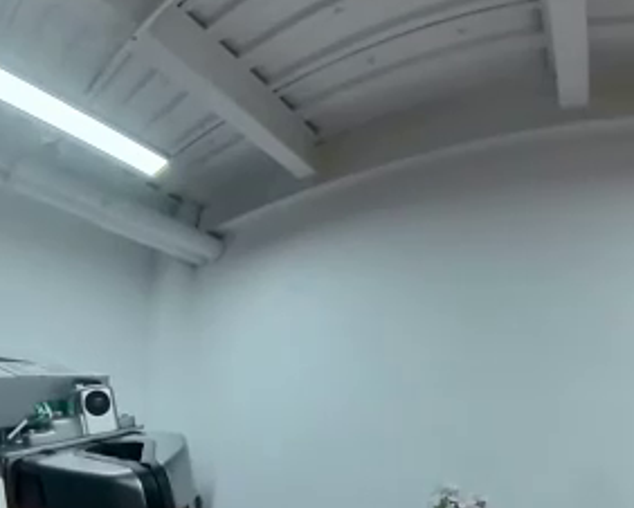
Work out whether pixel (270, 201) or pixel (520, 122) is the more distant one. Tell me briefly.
I think pixel (270, 201).
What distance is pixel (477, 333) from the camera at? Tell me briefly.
About 1.41 meters from the camera.
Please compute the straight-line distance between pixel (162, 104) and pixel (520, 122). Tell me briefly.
That's roughly 2.15 meters.
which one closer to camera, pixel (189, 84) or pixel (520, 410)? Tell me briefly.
Pixel (520, 410), it seems.
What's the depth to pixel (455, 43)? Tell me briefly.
It's roughly 1.64 meters from the lens.
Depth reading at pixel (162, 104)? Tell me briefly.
It's roughly 2.32 meters from the lens.
